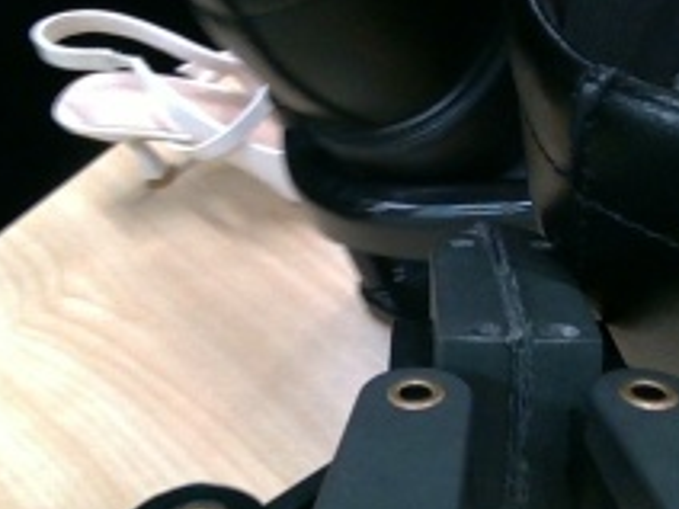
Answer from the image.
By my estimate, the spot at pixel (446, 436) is 2.6 in from the camera.
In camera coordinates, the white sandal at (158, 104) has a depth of 15.0 in.
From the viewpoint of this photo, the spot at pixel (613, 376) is 2.8 in away.
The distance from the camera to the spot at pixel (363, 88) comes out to 6.8 in.
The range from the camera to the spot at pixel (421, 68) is 6.7 in.
